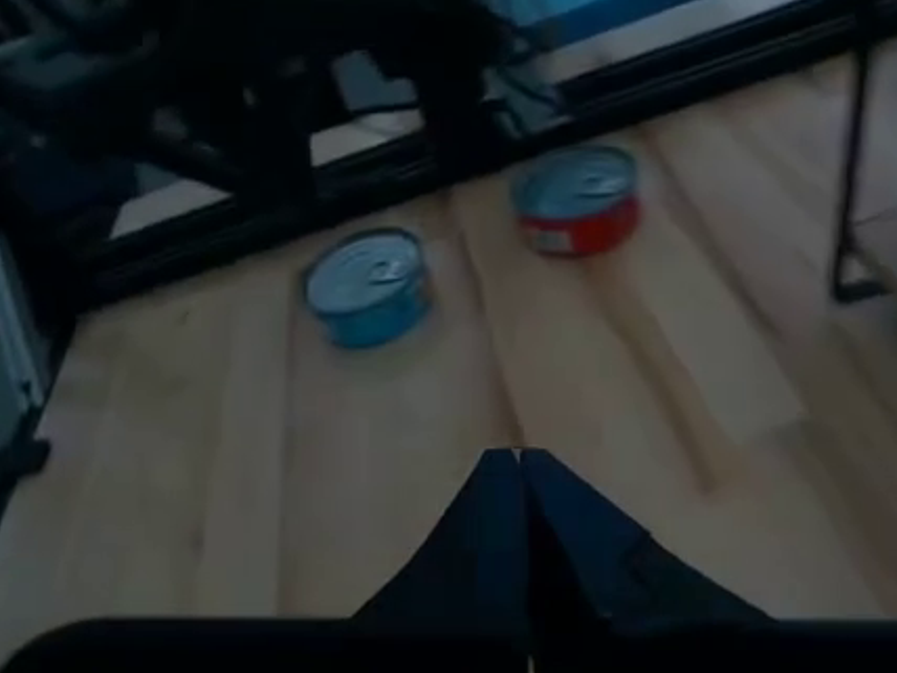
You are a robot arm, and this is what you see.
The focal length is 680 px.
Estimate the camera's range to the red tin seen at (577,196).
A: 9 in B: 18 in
B
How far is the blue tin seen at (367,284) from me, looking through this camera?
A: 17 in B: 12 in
A
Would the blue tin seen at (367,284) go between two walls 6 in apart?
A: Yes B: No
A
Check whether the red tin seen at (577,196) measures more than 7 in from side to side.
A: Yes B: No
B
